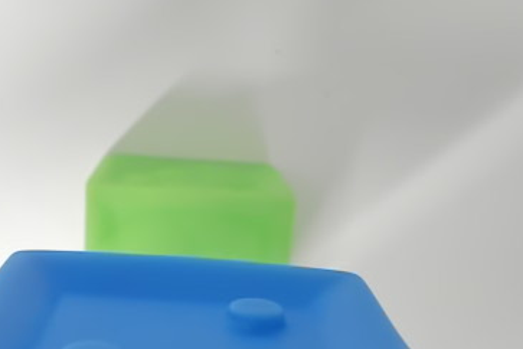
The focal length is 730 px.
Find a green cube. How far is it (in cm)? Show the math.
Location: (215, 209)
Edge pixels: (87, 201), (293, 214)
Span in pixels = √((293 - 87)² + (214 - 201)²) = 206 px
Physical span ≈ 5.3 cm
Distance = focal length · physical span / span in pixels = 730 · 5.3 / 206 = 18.8 cm
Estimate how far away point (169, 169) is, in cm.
21.2
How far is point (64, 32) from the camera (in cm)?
22.2
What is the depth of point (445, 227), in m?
0.239
